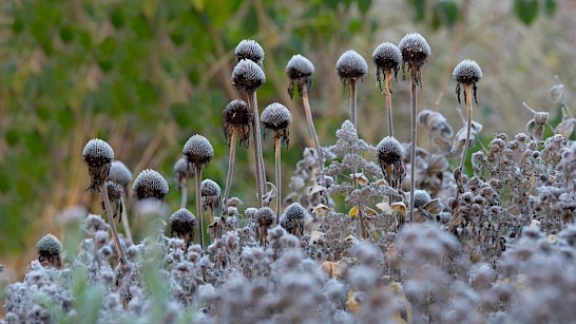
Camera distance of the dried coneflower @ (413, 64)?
Somewhere near 130.7 centimetres.
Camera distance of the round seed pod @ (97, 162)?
Somewhere near 125.4 centimetres.
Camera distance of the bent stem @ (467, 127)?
Somewhere near 137.6 centimetres.
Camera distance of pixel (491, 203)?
Somewhere near 132.1 centimetres.
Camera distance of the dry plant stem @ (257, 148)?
Somewhere near 132.8 centimetres.
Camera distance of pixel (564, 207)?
Somewhere near 120.5 centimetres.
